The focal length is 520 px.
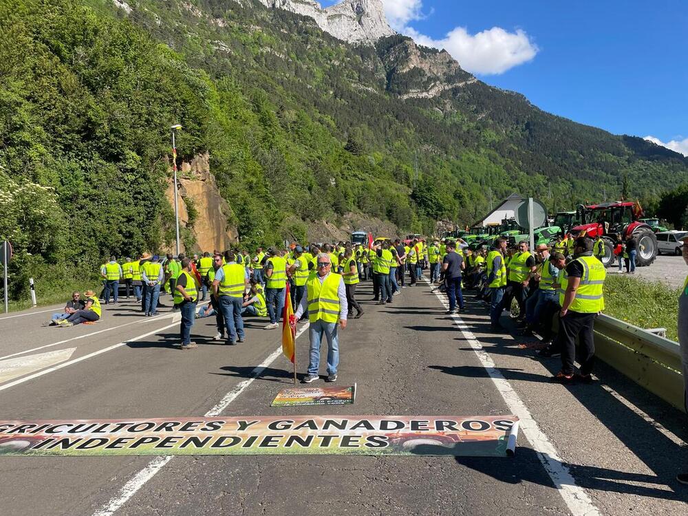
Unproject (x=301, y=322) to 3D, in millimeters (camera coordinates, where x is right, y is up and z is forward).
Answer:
(-1076, -1610, 13062)

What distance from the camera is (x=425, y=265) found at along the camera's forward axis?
34.8 meters

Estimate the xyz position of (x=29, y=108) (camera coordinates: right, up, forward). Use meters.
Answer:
(-16.60, 7.89, 27.53)

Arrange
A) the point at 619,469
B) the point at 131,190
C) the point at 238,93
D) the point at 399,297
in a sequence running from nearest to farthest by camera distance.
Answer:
the point at 619,469 → the point at 399,297 → the point at 131,190 → the point at 238,93

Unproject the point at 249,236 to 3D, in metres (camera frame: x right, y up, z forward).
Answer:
(-8.57, 1.96, 47.31)

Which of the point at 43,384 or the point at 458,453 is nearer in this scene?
the point at 458,453

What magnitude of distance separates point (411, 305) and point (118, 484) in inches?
494

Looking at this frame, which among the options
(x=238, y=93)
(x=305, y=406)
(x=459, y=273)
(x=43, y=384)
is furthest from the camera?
(x=238, y=93)

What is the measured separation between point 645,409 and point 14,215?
2480 cm

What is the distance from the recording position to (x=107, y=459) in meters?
4.75

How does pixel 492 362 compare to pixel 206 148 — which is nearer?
pixel 492 362

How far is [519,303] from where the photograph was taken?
38.1 ft

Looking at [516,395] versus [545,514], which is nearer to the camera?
[545,514]

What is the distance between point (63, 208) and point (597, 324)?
2817cm

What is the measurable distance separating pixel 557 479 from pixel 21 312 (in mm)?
20354

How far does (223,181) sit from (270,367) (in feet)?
134

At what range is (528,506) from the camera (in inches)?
148

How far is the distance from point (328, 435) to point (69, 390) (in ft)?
14.0

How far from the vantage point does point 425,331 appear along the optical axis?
11.3 meters

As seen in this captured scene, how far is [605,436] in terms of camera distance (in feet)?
16.7

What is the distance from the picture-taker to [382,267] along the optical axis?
1603 centimetres

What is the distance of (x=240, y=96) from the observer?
78.8 m

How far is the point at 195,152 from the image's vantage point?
41969mm
